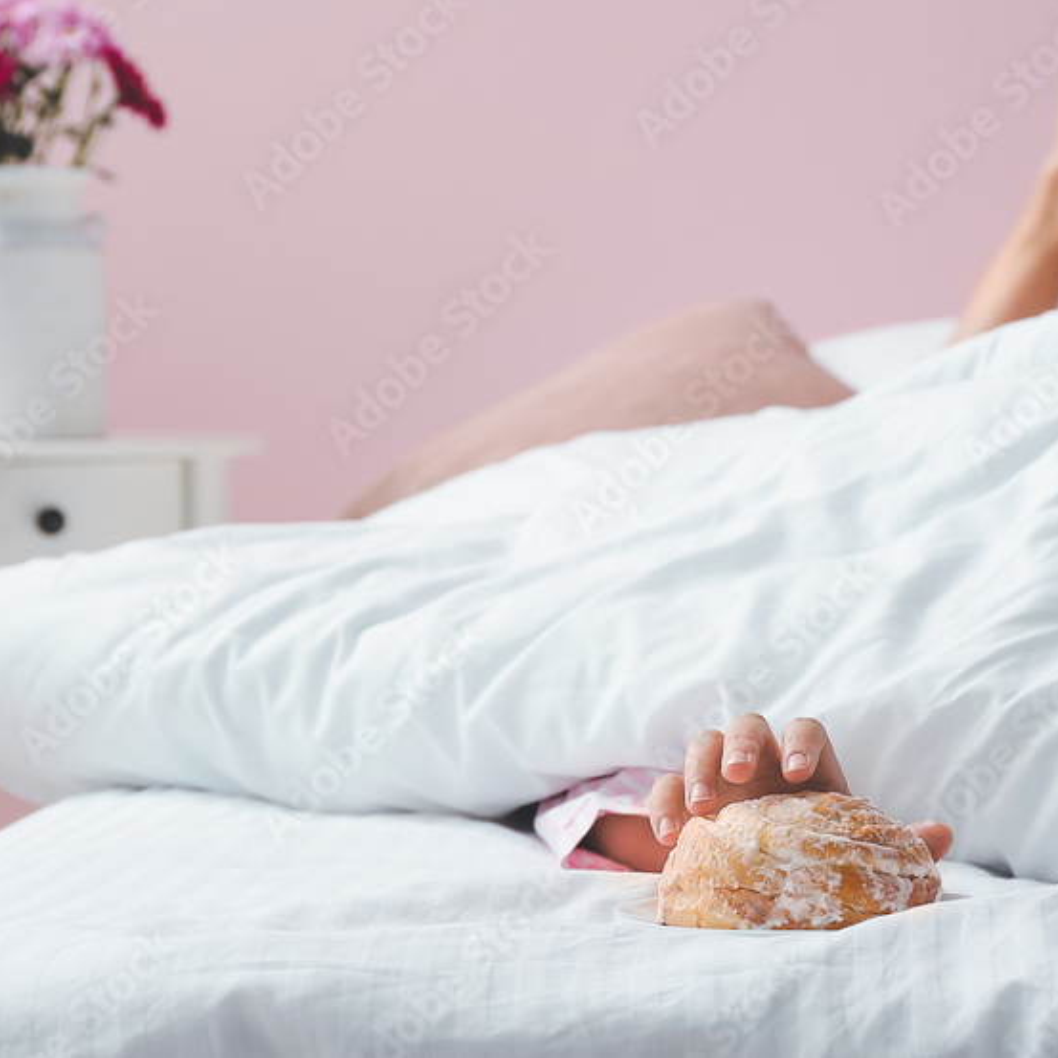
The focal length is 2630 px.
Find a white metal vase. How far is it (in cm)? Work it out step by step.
Location: (14, 307)
Edges: (12, 167), (16, 439)
Size in pixels = sqrt((16 - 12)^2 + (439 - 167)^2) = 272 px
True size ≈ 19.7 cm
Depth = focal length * true size / size in pixels = 2630 * 19.7 / 272 = 190.5 cm
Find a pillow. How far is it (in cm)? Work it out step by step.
Location: (630, 393)
Edges: (343, 515), (798, 339)
Size in pixels = sqrt((798 - 343)^2 + (515 - 339)^2) = 488 px
True size ≈ 35.8 cm
Depth = focal length * true size / size in pixels = 2630 * 35.8 / 488 = 192.9 cm
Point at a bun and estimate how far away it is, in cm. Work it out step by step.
Location: (794, 865)
Edges: (661, 875), (930, 858)
Size in pixels = sqrt((930 - 661)^2 + (875 - 858)^2) = 270 px
True size ≈ 12.1 cm
Depth = focal length * true size / size in pixels = 2630 * 12.1 / 270 = 117.9 cm
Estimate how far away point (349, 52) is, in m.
2.25
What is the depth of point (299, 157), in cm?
224.9
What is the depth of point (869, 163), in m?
2.23
